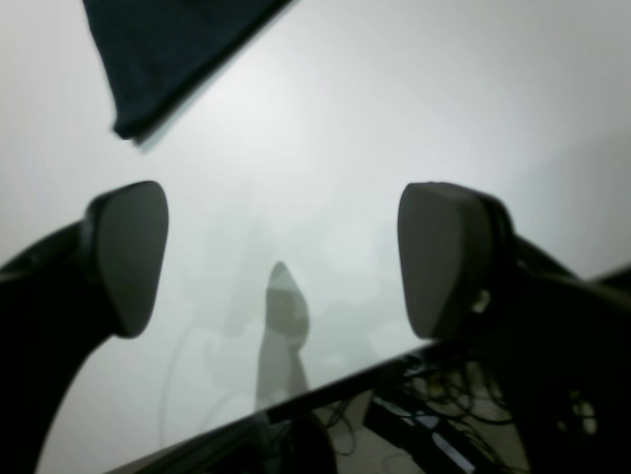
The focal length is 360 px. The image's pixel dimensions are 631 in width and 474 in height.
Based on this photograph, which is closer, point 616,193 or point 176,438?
point 616,193

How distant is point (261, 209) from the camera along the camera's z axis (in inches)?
6.79

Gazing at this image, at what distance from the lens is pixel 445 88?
0.14 m

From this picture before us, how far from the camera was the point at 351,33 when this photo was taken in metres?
0.16

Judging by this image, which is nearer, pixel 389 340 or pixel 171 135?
pixel 389 340

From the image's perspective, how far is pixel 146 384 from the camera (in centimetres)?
19.3

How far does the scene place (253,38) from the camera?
7.34 inches

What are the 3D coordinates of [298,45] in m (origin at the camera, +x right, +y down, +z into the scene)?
(-0.008, -0.093, 0.174)

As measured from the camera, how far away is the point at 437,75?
145 mm

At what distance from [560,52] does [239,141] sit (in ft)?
0.45

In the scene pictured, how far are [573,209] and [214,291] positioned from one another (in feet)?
0.50

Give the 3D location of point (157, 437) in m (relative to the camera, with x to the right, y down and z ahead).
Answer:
(-0.086, 0.108, 0.186)

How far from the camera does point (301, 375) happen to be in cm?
15.4

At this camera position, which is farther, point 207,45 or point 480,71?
point 207,45

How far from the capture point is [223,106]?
19.0 cm

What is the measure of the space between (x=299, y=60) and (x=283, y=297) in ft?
0.37

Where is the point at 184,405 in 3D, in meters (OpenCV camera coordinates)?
(-0.068, 0.087, 0.180)

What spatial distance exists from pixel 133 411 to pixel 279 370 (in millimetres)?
103

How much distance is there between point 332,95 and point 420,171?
0.05 metres

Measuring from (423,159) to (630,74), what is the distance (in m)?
0.07

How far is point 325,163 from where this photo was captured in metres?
0.16
